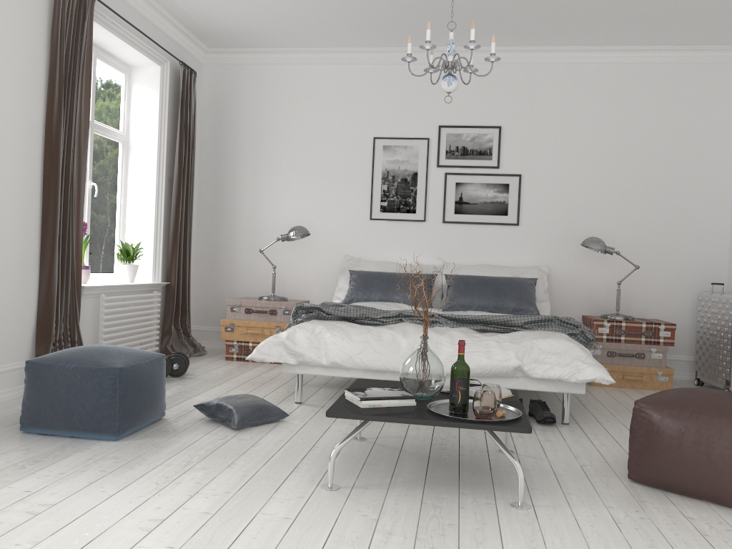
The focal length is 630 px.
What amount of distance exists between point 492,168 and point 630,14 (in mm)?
1703

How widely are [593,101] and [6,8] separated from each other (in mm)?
4779

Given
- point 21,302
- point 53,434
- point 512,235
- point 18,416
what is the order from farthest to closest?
point 512,235
point 21,302
point 18,416
point 53,434

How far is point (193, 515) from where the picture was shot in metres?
2.25

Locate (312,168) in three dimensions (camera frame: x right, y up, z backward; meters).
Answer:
(-0.53, 1.06, -6.32)

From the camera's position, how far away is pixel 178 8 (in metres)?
5.39

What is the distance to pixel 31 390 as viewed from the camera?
3106 millimetres

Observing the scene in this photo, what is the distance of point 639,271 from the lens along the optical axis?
587cm

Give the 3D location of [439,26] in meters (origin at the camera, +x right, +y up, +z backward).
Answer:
(0.65, 2.16, -5.54)

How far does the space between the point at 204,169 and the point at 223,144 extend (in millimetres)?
320

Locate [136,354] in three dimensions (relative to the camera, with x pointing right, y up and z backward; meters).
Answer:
(-1.21, -0.42, -3.34)

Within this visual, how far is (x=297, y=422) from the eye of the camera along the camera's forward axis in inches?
143

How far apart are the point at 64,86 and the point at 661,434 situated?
4.05 meters

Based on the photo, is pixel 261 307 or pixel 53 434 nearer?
pixel 53 434

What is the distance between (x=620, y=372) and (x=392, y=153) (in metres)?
2.89

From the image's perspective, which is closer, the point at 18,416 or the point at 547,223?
the point at 18,416

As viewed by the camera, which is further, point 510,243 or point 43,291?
point 510,243

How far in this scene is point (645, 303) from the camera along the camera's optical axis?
5.87 meters

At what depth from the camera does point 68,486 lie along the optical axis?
2467 mm

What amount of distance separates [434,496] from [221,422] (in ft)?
4.82

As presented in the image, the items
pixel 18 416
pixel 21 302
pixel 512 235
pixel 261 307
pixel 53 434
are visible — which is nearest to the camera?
pixel 53 434

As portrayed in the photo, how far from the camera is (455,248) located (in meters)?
6.12

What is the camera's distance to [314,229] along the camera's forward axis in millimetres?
6322
